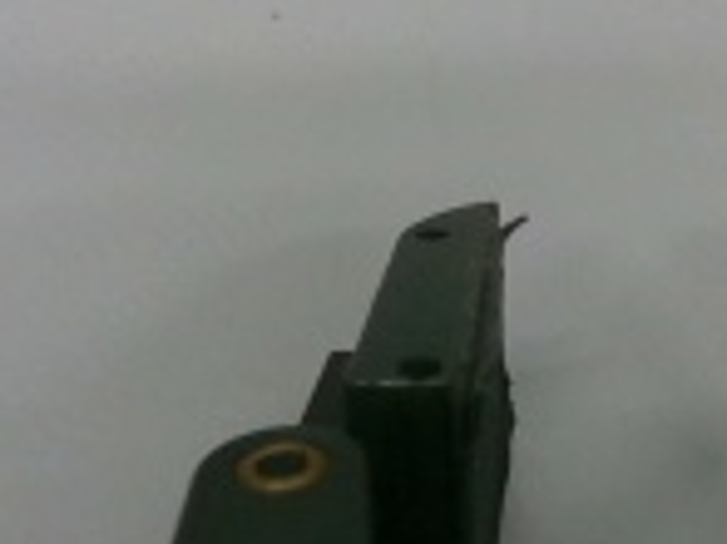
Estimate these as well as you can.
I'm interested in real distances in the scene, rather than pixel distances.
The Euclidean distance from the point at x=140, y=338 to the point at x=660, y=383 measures 56 mm.
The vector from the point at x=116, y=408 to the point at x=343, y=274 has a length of 28 mm.
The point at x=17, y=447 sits 113 mm from the camera.
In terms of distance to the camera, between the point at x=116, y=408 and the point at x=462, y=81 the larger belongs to the point at x=462, y=81.
